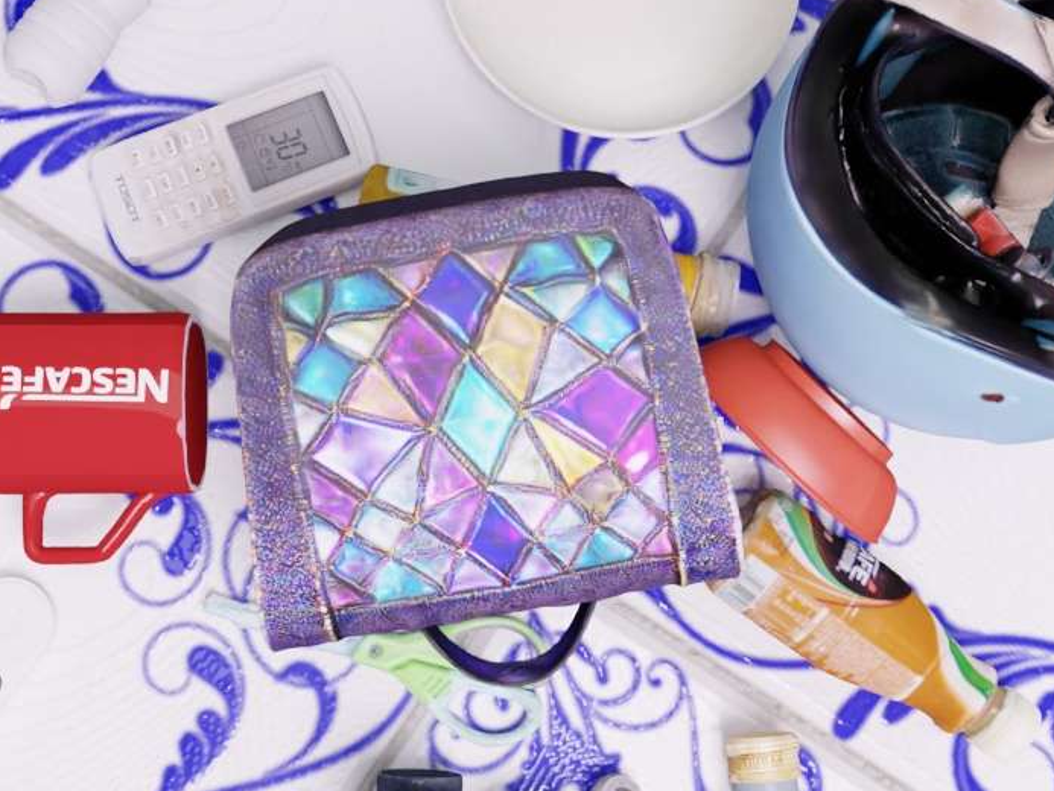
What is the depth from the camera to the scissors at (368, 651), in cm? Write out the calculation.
Opposite edges: (206, 609), (541, 638)
Physical size parallel to the image plane ≈ 16.2 cm
Size in pixels = √((541 − 206)² + (638 − 609)²) = 336 px
Focal length ≈ 1400 px
Depth = focal length × physical size / size in pixels = 1400 × 16.2 / 336 = 67.5 cm
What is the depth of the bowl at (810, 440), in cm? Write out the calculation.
Opposite edges: (705, 346), (888, 521)
Physical size parallel to the image plane ≈ 11.6 cm
Size in pixels = √((888 − 705)² + (521 − 346)²) = 253 px
Depth = focal length × physical size / size in pixels = 1400 × 11.6 / 253 = 64.2 cm
